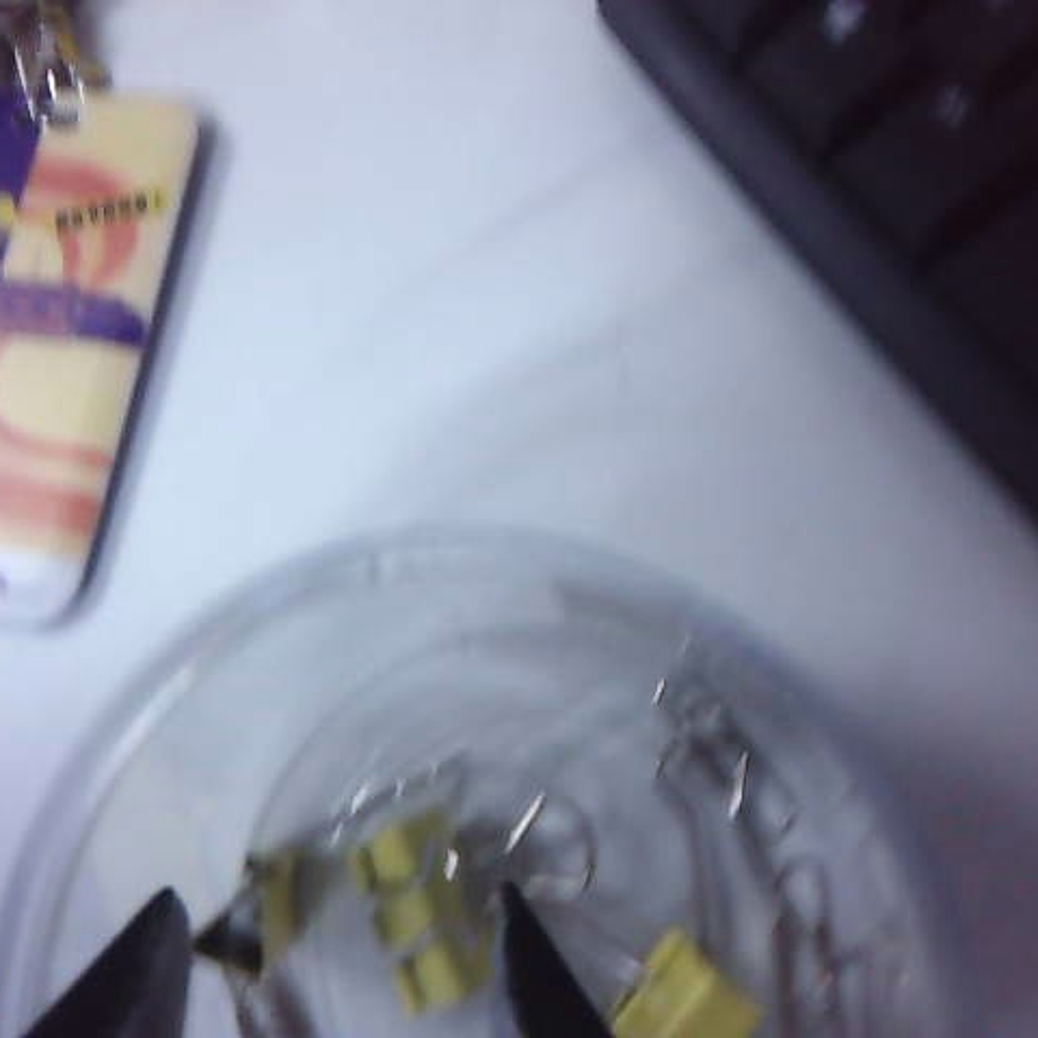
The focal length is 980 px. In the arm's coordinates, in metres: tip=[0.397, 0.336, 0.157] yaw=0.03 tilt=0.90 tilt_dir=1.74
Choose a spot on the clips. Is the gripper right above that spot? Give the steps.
Clips: pixel (422, 920)
Where the gripper would land: (450, 887)
Offset right in the picture ≈ -0.003 m
Offset up in the picture ≈ -0.005 m
Picture right, in the arm's axes = (cos(yaw), sin(yaw)) = (cos(0.03), sin(0.03)) = (1.000, 0.030)
Picture up, in the arm's axes = (-sin(yaw), cos(yaw)) = (-0.030, 1.000)
Move = offset right × picture right + offset up × picture up = -0.003 × (1.000, 0.030) + (-0.005) × (-0.030, 1.000) = (-0.003, -0.005) m
New position = tip + move = (0.397, 0.336) + (-0.003, -0.005) = (0.394, 0.331) m
Distance to move = √((-0.003)² + (-0.005)²) = 0.006 m
Lined up (within 0.02 m)? 0.006 < 0.02, so yes
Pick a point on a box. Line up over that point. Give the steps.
Box: pixel (169, 693)
Where the gripper would land: (450, 887)
Offset right in the picture ≈ -0.053 m
Offset up in the picture ≈ 0.032 m
Picture right, in the arm's axes = (cos(yaw), sin(yaw)) = (cos(0.03), sin(0.03)) = (1.000, 0.030)
Picture up, in the arm's axes = (-sin(yaw), cos(yaw)) = (-0.030, 1.000)
Move = offset right × picture right + offset up × picture up = -0.053 × (1.000, 0.030) + 0.032 × (-0.030, 1.000) = (-0.054, 0.030) m
New position = tip + move = (0.397, 0.336) + (-0.054, 0.030) = (0.343, 0.366) m
Distance to move = √((-0.054)² + 0.030²) = 0.062 m
Already lined up (within 0.02 m)? 0.062 ≥ 0.02, so no
